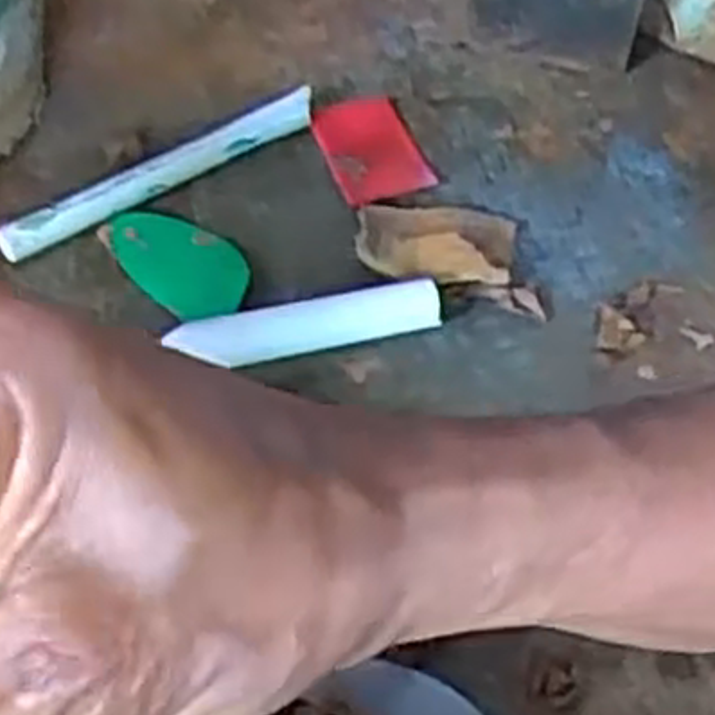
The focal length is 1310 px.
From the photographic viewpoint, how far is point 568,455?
0.256m

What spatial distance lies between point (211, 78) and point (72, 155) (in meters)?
0.094

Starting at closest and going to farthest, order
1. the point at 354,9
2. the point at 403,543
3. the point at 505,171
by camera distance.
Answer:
the point at 403,543
the point at 505,171
the point at 354,9

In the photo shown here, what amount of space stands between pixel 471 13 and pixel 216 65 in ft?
0.457

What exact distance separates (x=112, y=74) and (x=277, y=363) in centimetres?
22.9

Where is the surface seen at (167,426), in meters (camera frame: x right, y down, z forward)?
(-0.031, 0.011, 0.221)

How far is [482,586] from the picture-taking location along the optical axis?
252mm

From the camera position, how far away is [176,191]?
0.624m

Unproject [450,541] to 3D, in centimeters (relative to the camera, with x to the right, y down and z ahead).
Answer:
(1.7, 3.4, 24.6)

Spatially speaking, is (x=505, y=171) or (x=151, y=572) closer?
(x=151, y=572)

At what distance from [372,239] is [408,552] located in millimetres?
373

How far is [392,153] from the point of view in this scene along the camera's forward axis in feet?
2.121

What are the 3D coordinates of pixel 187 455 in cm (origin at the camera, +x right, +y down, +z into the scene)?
(-2.8, 1.6, 22.0)

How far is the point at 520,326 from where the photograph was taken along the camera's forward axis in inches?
22.88

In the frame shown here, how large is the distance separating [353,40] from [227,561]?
525 mm

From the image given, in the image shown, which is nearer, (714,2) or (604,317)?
(604,317)

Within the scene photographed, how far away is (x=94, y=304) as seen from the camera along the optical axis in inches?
23.28

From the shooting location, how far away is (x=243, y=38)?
0.713 m

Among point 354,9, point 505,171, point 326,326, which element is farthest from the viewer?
point 354,9

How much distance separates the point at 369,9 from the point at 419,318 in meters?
0.232

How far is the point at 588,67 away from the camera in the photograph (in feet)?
2.262

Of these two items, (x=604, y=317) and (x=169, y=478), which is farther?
(x=604, y=317)

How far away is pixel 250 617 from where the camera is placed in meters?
0.226
